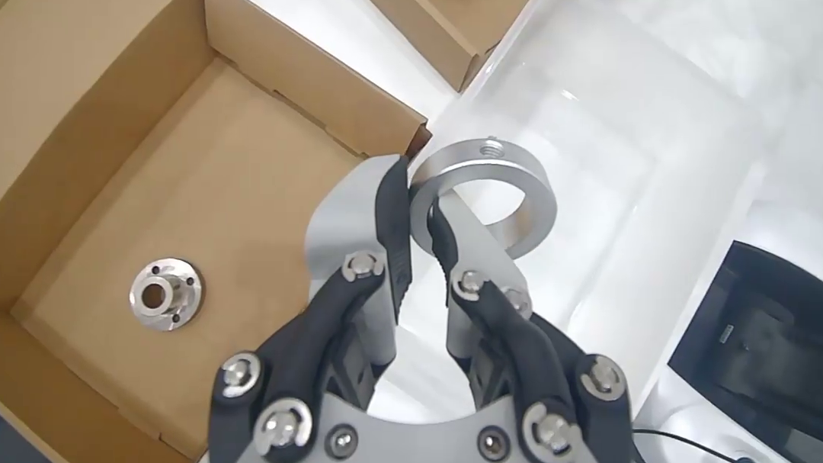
Q1. Would the flanged hub go between two walls 0.03 metres apart?
A1. No

Q2. Camera-to-flanged hub range (m)?
A2. 0.294 metres

